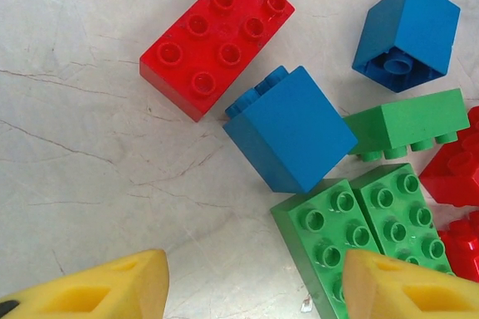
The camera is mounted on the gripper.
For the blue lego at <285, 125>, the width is 4 cm.
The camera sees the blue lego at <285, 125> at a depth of 12 cm.
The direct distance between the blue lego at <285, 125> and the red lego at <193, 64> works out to 4 cm.
